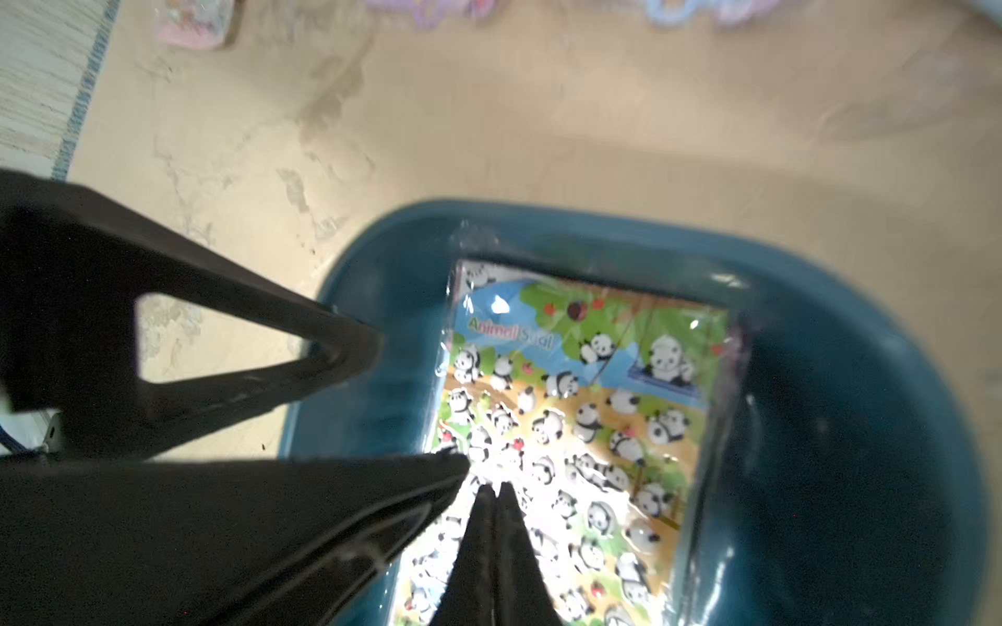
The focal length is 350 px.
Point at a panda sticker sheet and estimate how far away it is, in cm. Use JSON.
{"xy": [579, 370], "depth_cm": 13.4}
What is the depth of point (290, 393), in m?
0.109
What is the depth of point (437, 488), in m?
0.082
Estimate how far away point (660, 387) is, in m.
0.124
